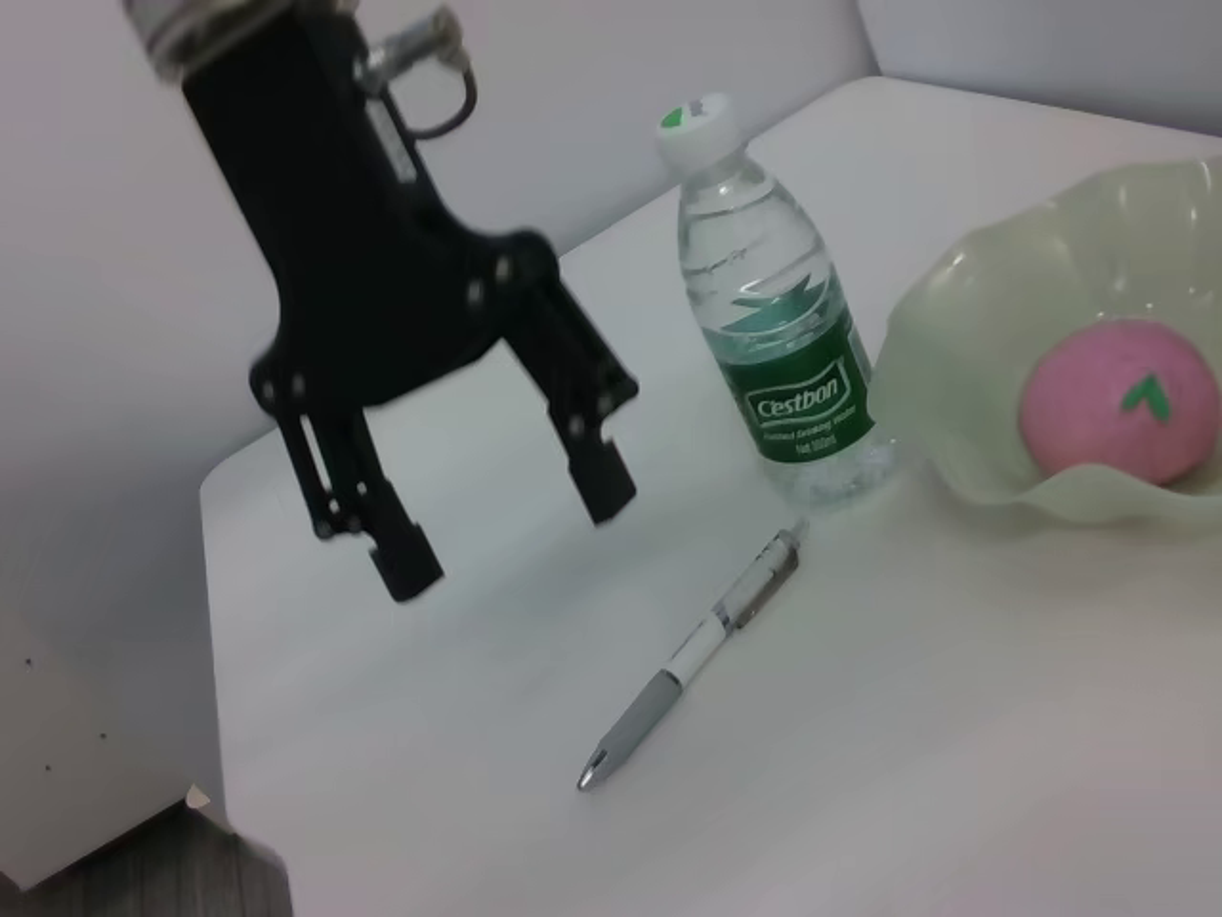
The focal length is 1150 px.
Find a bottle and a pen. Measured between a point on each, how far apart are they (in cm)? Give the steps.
Bottle: pixel (779, 335), depth ≈ 45.6 cm
Pen: pixel (690, 660), depth ≈ 45.4 cm
Offset in the image plane ≈ 13.3 cm
Depth offset = 45.6 - 45.4 = 0.2 cm
Total distance = sqrt(offset in the image plane^2 + depth offset^2) = sqrt(13.3^2 + 0.2^2) = 13.3 cm
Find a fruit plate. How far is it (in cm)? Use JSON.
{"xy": [957, 411], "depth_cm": 47.0}
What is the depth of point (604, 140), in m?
0.87
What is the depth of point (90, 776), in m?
1.74
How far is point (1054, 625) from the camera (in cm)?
40.1
